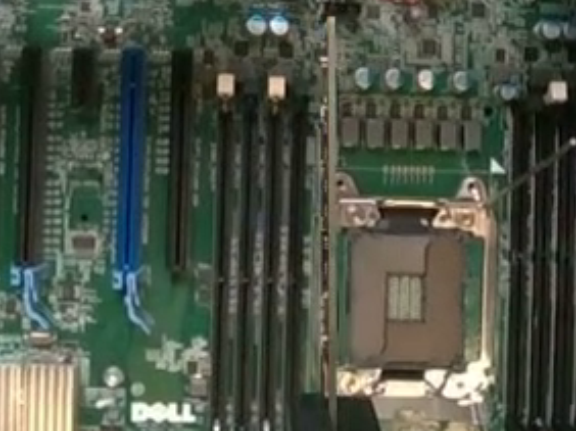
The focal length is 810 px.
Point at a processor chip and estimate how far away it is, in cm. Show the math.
Position in the image: (407, 278)
Opposite edges: (404, 369), (409, 236)
Size in pixels = √((409 - 404)² + (369 - 236)²) = 133 px
True size ≈ 5.6 cm
Depth = focal length × true size / size in pixels = 810 × 5.6 / 133 = 34.1 cm
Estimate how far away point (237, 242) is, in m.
0.336
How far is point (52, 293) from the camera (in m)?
0.333
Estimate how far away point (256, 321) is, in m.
0.335
